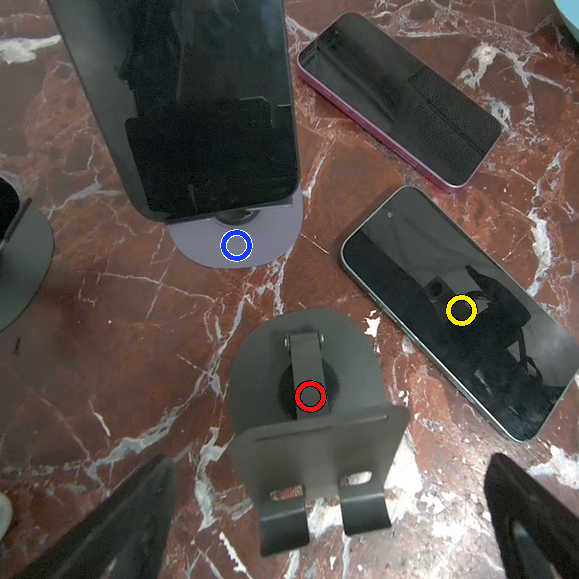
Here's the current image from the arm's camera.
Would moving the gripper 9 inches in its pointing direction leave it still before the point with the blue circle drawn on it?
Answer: no
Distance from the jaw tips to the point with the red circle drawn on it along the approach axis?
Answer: 2.3 inches
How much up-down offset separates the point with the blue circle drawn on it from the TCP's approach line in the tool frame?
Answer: up by 0.8 inches
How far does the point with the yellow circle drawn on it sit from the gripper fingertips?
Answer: 5.2 inches
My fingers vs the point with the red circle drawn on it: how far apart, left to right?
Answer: left by 0.4 inches
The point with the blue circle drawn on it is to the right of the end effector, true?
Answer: no
